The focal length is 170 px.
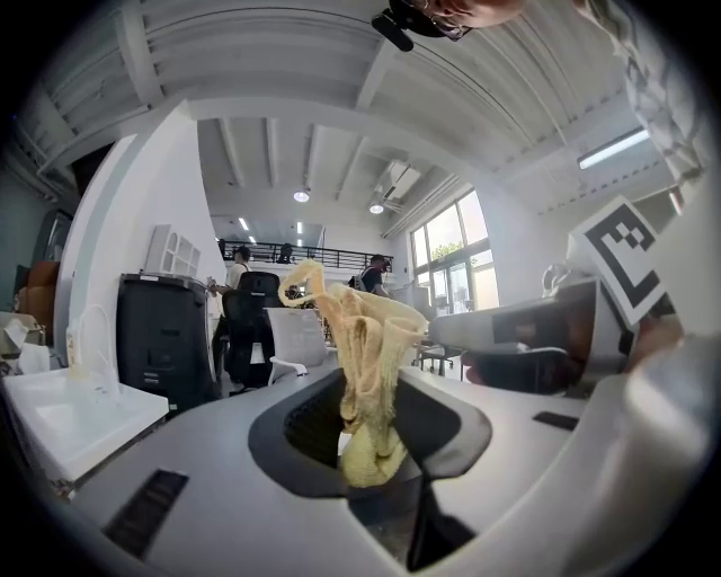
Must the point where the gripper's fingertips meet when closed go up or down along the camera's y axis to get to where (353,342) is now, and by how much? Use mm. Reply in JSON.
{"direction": "up", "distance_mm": 24}

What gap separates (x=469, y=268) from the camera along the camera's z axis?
423.4 cm

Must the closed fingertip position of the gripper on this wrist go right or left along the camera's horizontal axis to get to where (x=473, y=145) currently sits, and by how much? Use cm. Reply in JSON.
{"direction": "right", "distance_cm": 118.0}

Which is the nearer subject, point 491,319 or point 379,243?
point 491,319

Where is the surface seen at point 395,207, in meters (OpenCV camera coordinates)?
(1.199, -2.893, 5.756)

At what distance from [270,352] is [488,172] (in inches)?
111.99

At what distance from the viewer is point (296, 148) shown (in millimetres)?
4009

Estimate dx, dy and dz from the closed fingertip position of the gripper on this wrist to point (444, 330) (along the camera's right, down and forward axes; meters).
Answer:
(0.055, -0.021, 0.012)

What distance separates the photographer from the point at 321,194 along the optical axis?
19.637 feet

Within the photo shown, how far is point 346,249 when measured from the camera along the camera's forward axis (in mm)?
6541

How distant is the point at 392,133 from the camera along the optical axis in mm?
1124

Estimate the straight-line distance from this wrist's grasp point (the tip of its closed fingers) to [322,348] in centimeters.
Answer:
125.7

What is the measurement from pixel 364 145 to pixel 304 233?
395.9 cm

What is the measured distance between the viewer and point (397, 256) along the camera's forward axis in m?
6.746

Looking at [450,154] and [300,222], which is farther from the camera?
[300,222]

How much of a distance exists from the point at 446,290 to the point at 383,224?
3.849m

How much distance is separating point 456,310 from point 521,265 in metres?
2.227

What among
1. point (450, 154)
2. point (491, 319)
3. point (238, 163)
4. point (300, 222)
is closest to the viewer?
point (491, 319)

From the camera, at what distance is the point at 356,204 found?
642.2cm

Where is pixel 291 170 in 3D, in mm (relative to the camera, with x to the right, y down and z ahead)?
(-2380, -3926, 4800)

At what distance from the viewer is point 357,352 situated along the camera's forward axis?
8.9 centimetres

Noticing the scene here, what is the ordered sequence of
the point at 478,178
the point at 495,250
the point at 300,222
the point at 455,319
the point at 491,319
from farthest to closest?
the point at 300,222 > the point at 495,250 > the point at 478,178 > the point at 455,319 > the point at 491,319

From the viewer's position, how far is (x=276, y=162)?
4.411 m

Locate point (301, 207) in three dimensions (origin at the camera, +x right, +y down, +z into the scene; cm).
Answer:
(-226.7, -297.8, 578.9)

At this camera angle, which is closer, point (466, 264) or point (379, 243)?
point (466, 264)

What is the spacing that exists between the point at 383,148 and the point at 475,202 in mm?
2947

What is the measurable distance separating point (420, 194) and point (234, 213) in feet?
20.487
